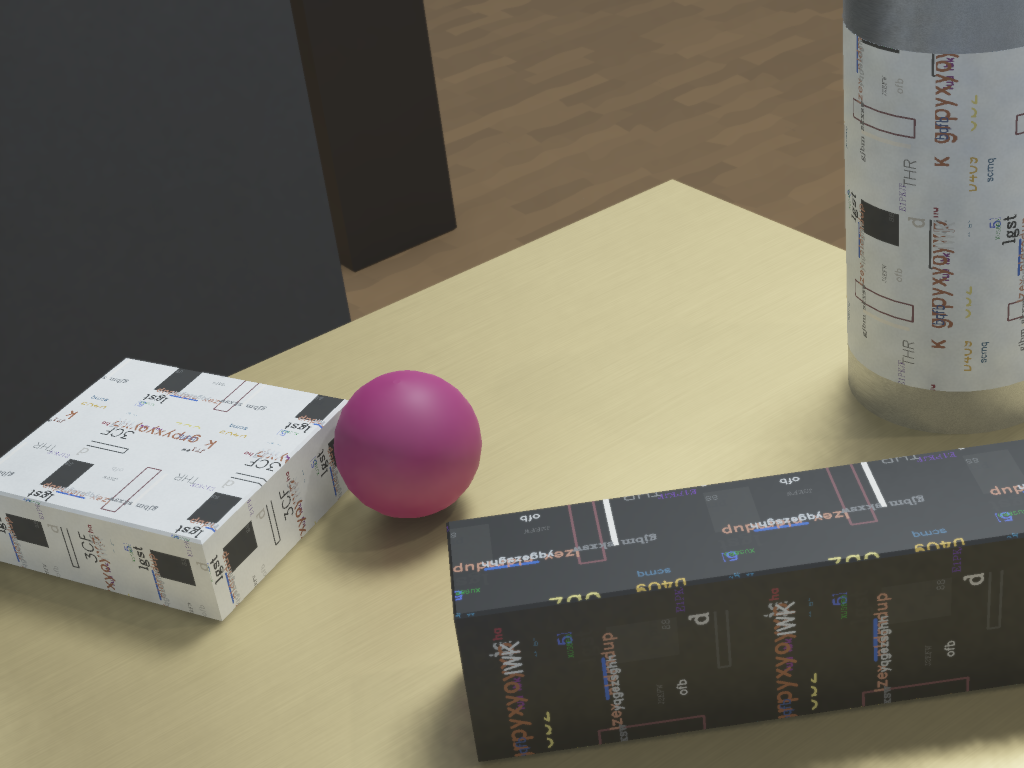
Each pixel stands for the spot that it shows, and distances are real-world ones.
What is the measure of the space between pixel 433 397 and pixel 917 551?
15.0 cm

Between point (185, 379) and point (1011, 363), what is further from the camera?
point (185, 379)

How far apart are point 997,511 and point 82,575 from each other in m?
0.254

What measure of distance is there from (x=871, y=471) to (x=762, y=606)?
48 mm

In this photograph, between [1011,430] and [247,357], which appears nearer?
[1011,430]

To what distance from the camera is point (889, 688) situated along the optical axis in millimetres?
400

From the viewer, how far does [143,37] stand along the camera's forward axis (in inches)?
33.97

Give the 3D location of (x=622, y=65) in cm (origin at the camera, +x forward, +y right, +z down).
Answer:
(260.0, 17.2, -49.4)

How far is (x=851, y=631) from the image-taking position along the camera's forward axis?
0.389 metres

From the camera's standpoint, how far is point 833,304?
56.8 cm

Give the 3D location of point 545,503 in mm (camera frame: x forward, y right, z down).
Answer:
(489, 10, 35)

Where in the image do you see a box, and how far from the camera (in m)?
(171, 485), 0.470 m

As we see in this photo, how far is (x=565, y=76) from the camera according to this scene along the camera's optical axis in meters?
2.589

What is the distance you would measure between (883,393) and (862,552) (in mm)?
130

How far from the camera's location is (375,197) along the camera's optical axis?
207.7 cm

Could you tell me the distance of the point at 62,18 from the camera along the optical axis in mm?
834

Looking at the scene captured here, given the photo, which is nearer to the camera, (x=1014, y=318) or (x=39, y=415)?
(x=1014, y=318)

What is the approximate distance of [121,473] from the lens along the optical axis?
0.478m
